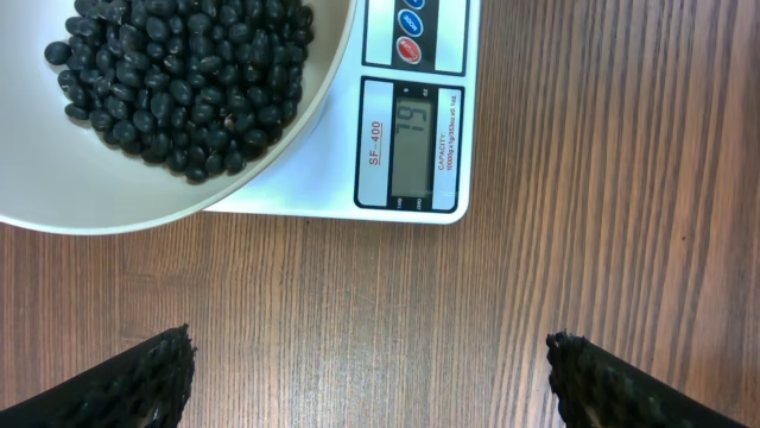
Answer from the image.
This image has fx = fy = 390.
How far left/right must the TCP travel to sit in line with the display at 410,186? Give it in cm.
Right: 1.6 centimeters.
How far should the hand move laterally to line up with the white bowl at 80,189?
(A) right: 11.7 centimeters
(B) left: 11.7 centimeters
(B)
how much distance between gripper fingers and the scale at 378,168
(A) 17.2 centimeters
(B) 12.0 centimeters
(B)
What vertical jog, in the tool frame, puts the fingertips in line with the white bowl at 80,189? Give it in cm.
Up: 1.5 centimeters.
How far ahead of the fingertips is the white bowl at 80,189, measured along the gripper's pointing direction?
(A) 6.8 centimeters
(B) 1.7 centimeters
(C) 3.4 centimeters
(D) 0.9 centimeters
(A)
